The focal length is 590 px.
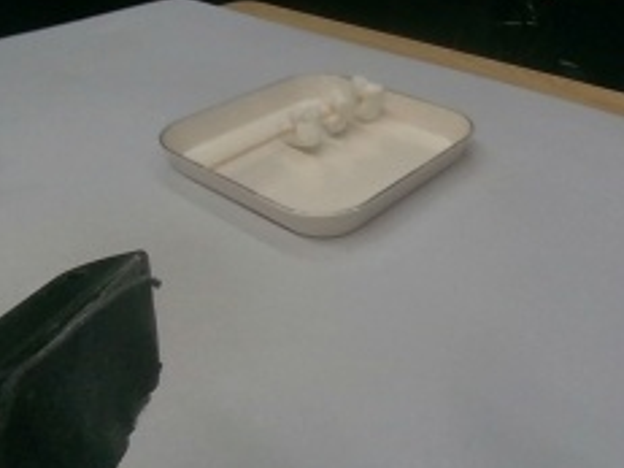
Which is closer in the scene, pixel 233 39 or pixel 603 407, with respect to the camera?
pixel 603 407

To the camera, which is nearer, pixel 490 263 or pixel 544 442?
pixel 544 442

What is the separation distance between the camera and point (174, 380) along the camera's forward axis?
0.749ft

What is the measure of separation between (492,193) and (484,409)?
0.150 metres

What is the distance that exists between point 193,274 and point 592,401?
179 mm

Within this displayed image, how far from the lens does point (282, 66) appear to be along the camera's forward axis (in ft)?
1.650

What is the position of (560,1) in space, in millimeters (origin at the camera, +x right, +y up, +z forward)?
(784, 734, 1782)

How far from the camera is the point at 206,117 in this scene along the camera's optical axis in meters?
0.384

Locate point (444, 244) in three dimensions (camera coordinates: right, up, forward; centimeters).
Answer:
(6.6, -0.5, 28.7)

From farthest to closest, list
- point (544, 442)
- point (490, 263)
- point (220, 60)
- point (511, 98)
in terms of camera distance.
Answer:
point (220, 60)
point (511, 98)
point (490, 263)
point (544, 442)

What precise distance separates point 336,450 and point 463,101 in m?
0.306

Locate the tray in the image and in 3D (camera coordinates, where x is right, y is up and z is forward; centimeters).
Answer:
(252, 155), at (-3.6, 4.8, 37.0)

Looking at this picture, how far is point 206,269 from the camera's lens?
28.3 centimetres

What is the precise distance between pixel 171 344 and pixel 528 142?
255 mm

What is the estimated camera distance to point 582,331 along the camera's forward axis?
0.231 metres

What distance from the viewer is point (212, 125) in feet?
1.271

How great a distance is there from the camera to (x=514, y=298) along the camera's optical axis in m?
0.250

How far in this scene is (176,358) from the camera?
0.777 feet
